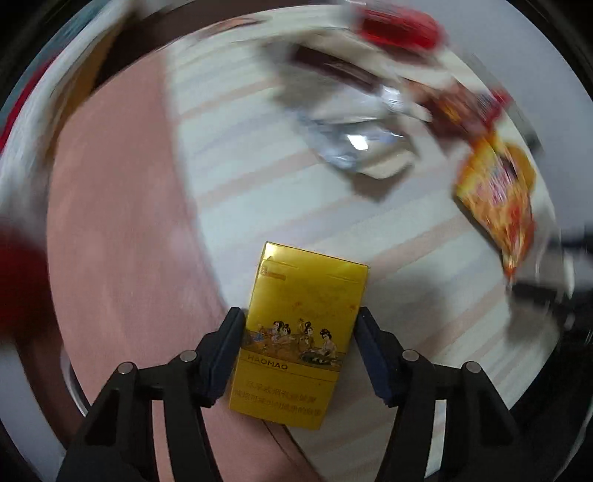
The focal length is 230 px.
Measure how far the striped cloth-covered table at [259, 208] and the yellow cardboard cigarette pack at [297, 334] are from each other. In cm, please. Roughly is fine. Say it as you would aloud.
Seven centimetres

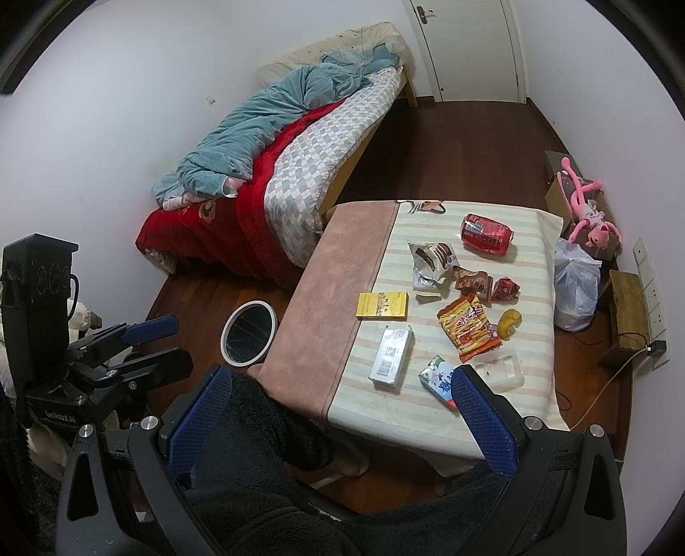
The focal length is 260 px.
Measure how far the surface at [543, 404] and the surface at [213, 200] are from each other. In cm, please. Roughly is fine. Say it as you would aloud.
One hundred thirty-two centimetres

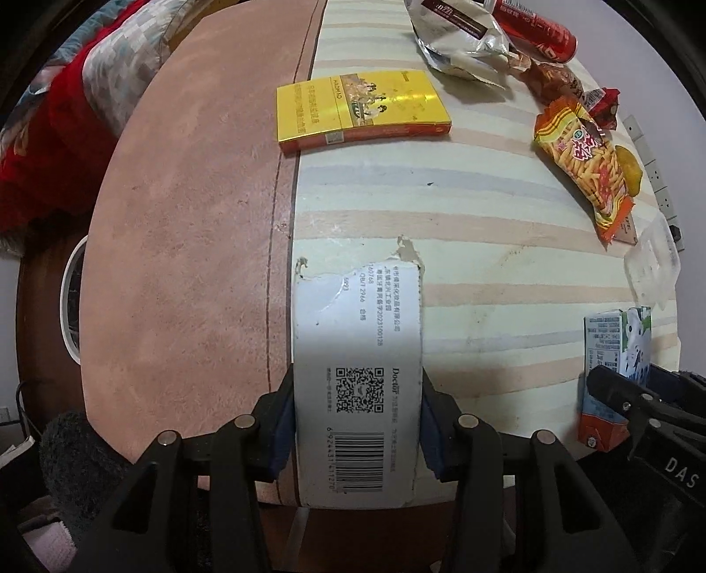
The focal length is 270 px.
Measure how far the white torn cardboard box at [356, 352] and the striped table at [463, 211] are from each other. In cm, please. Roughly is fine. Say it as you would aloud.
Nine centimetres

